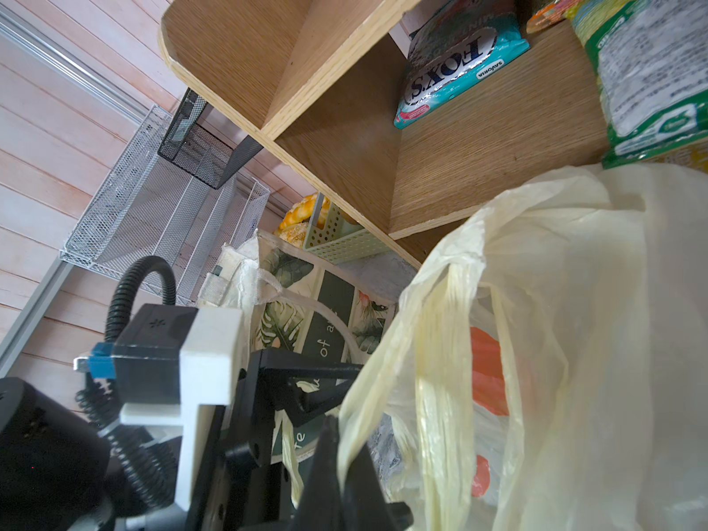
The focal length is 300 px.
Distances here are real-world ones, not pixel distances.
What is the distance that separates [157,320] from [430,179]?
0.828 ft

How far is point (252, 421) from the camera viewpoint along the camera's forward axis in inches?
6.57

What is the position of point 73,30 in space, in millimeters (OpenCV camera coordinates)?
(-554, -436, 544)

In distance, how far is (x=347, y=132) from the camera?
0.284 metres

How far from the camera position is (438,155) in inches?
11.74

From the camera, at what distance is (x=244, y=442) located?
15.5 cm

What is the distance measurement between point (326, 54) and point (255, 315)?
25.2 centimetres

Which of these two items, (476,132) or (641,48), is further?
(476,132)

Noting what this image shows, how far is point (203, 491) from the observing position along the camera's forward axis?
14.0 cm

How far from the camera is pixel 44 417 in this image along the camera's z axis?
0.135 meters

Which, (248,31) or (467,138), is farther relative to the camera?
(467,138)

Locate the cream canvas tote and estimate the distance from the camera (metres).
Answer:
[301, 295], 0.374 metres

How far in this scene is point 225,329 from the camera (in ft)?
0.404

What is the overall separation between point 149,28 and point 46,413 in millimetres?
647

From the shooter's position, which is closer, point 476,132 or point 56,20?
point 476,132

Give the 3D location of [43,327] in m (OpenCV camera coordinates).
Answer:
(-0.591, 0.111, 0.529)

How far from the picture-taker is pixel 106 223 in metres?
0.557

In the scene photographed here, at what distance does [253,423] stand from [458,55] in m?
0.341
